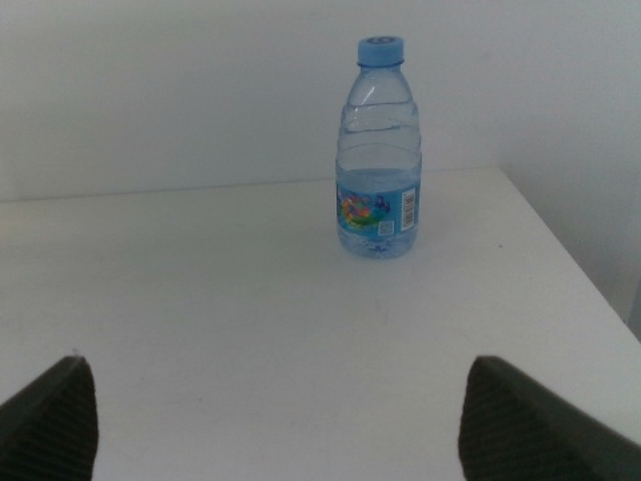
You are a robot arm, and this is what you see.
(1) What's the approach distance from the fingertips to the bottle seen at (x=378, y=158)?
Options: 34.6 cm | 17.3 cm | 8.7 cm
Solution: 34.6 cm
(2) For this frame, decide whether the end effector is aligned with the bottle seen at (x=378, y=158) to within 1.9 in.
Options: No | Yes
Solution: No
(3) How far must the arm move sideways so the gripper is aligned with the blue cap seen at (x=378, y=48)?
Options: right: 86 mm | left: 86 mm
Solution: right: 86 mm
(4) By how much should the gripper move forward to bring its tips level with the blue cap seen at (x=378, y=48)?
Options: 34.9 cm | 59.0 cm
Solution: 34.9 cm
